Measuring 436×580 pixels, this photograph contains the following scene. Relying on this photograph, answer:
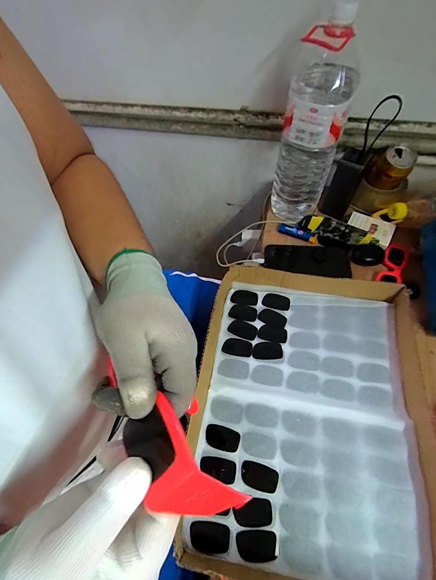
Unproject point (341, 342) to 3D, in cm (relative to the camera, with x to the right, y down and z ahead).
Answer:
(20.6, 8.9, 45.9)

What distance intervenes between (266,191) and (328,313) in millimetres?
402

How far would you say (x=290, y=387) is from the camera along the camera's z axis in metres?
0.427

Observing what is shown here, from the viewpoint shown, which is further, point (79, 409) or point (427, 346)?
point (427, 346)

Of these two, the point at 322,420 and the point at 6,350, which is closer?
the point at 6,350

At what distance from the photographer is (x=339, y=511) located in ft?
1.097

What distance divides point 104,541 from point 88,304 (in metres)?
0.177

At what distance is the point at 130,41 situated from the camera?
1.783ft

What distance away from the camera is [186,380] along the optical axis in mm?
193

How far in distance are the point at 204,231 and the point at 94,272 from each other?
0.685 meters

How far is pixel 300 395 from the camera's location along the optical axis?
0.417 meters

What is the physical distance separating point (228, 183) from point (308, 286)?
1.340ft

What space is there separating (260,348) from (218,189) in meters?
0.502

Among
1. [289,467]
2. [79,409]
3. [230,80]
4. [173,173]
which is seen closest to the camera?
[79,409]

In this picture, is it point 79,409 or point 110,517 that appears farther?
point 79,409

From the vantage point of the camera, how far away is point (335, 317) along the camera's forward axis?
482mm

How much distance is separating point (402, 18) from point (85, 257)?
0.566 metres

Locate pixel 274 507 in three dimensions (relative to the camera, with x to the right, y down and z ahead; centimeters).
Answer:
(7.3, 28.3, 34.2)

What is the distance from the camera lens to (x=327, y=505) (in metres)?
0.338

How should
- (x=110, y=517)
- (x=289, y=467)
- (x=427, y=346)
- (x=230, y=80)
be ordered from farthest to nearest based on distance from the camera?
1. (x=230, y=80)
2. (x=427, y=346)
3. (x=289, y=467)
4. (x=110, y=517)

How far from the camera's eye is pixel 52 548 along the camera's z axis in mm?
137

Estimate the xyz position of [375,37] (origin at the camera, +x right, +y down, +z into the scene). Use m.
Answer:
(0.282, -0.451, 0.520)

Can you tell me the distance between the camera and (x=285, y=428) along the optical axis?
392 millimetres
